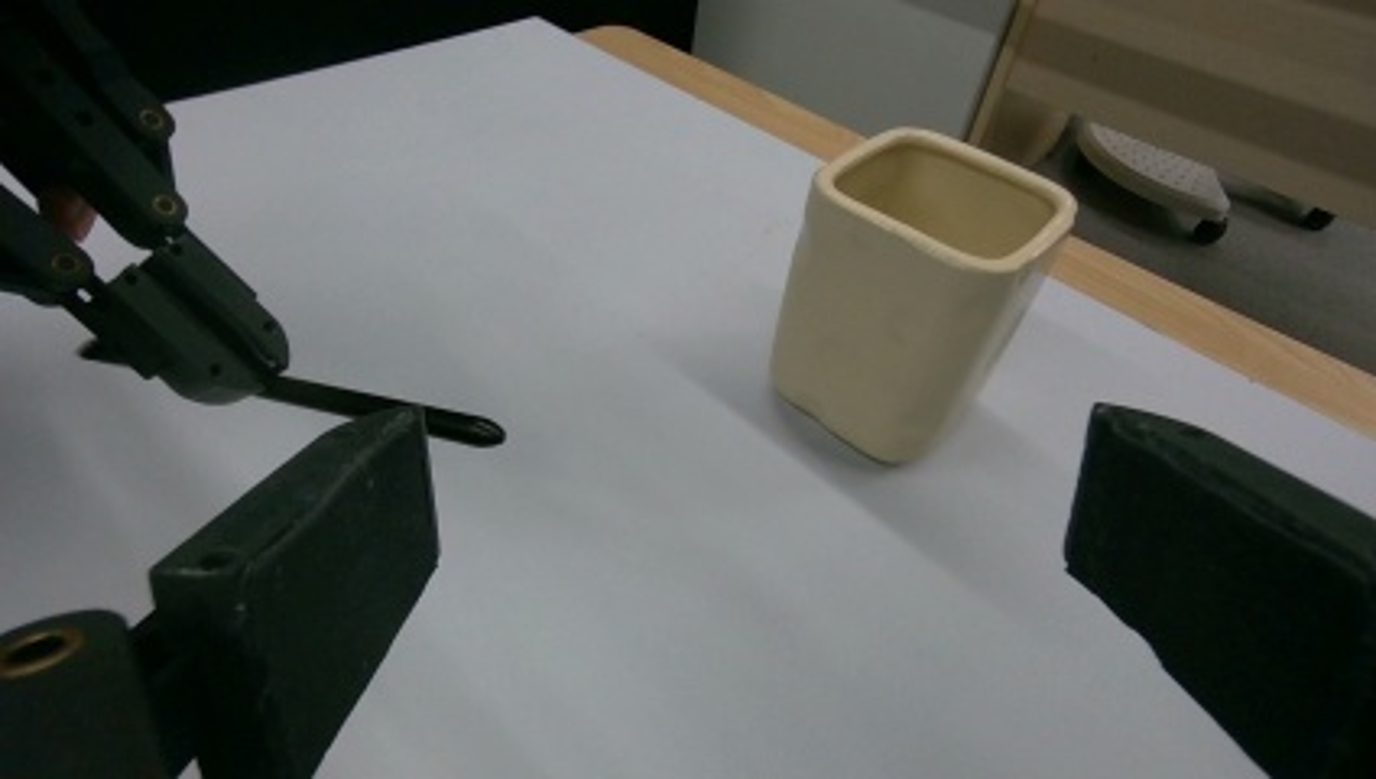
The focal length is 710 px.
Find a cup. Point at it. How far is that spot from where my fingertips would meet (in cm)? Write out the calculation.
Where the fingertips would meet: pixel (742, 430), depth: about 11.2 cm
Cup: pixel (907, 293), depth: about 23.9 cm
Forward = object depth - fingertip depth = 23.9 - 11.2 = 12.7 cm
Right of the fingertips: about 6.6 cm
Down from the fingertips: about -3.9 cm
Straight-line distance = sqrt(forward^2 + right^2 + down^2) = sqrt(12.7^2 + 6.6^2 + (-3.9)^2) = 14.8 cm
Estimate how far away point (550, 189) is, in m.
0.433
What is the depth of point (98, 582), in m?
0.237
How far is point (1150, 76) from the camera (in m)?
1.201
